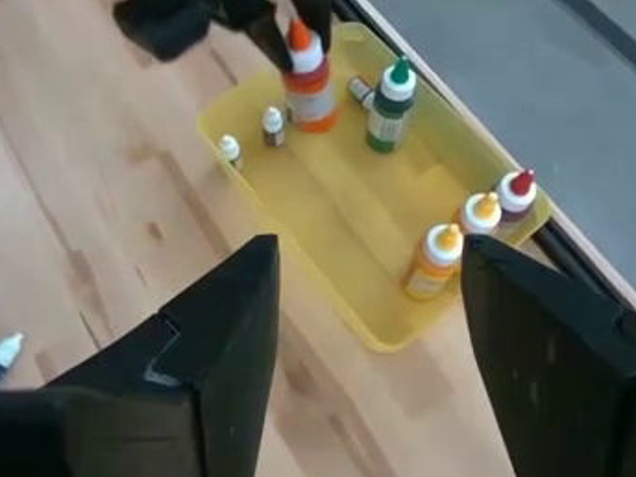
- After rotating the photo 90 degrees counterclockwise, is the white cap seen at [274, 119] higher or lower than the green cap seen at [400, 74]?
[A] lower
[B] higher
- [A] lower
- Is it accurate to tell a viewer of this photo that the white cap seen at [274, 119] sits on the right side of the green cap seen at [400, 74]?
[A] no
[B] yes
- [A] no
